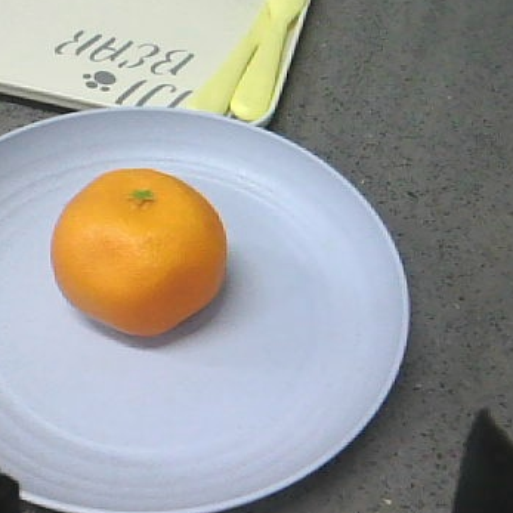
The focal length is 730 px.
Trimming one side off the image so that the orange at pixel (139, 250) stays in, which side goes, the left or right?
right

Gust hitting the plate at pixel (15, 368) on its centre-facing side: would it move right or left in the photo?
left

If this photo were printed mirror-reversed across a two-page spread, which page would the orange at pixel (139, 250) be on, right or left?
right

